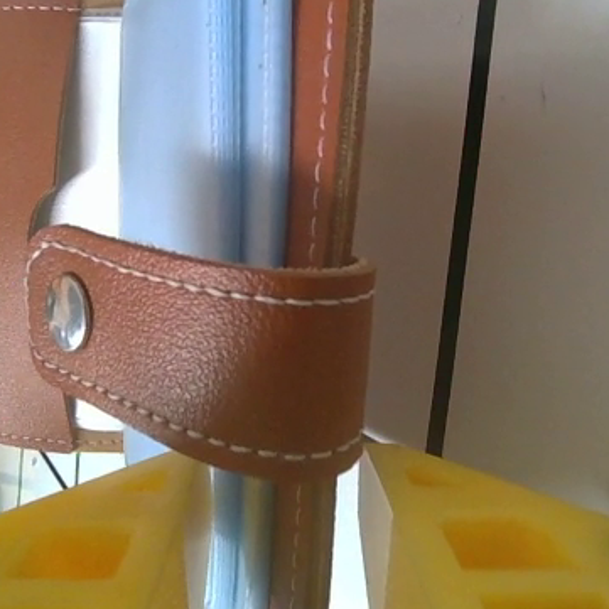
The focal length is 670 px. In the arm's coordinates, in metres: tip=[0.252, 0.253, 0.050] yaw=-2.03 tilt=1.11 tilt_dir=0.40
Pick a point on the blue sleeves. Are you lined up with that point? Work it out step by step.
Blue sleeves: pixel (204, 76)
Where the gripper would land if lowered straight down: (285, 480)
Offset right in the picture ~ 0.011 m (as if seen from straight overhead; perspective puts the point's pixel left of the landing spot)
Offset up in the picture ~ 0.051 m
Picture right, in the arm's axes = (cos(yaw), sin(yaw)) = (cos(-2.03), sin(-2.03)) = (-0.443, -0.896)
Picture up, in the arm's axes = (-sin(yaw), cos(yaw)) = (0.896, -0.443)
Move = offset right * picture right + offset up * picture up = 0.011 * (-0.443, -0.896) + 0.051 * (0.896, -0.443) = (0.041, -0.032) m
New position = tip + move = (0.252, 0.253) + (0.041, -0.032) = (0.293, 0.221) m
Length of the move = sqrt(0.041**2 + (-0.032)**2) = 0.052 m
Lined up (within 0.02 m)? 0.052 >= 0.02, so no
